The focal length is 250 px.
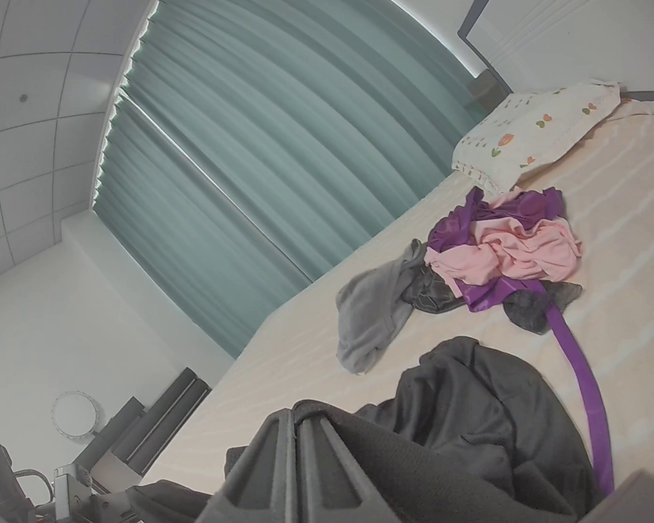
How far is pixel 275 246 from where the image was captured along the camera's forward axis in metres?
1.91

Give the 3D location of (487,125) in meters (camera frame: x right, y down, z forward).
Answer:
(0.616, -0.517, 0.816)

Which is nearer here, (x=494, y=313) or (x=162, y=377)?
(x=494, y=313)

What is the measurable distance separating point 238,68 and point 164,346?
106.38 inches

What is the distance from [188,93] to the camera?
1509 millimetres

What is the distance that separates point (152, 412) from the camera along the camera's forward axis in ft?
5.84

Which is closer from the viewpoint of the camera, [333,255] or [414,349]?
[414,349]

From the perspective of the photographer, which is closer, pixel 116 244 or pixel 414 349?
pixel 414 349

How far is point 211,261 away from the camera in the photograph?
215.9 centimetres

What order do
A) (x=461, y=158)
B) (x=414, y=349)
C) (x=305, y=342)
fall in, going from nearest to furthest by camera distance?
(x=414, y=349) < (x=305, y=342) < (x=461, y=158)

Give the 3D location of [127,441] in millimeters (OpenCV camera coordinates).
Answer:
(-1772, 1624, 1453)

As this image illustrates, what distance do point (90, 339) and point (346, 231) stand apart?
2.88 metres

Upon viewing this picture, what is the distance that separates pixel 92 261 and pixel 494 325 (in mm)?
3348

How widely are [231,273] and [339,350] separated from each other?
6.223 feet

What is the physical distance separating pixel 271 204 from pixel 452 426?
5.700 feet

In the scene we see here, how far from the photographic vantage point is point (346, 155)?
4.937 feet

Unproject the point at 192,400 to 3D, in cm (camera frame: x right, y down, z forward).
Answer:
(-140.5, 147.4, 214.8)

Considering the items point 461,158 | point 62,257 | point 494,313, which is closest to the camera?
point 494,313

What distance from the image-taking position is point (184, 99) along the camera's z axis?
5.033ft

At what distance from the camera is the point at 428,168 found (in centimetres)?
142.2

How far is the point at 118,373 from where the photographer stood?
192.5 cm

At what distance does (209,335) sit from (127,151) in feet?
7.32

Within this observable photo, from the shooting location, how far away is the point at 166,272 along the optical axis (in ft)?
7.89
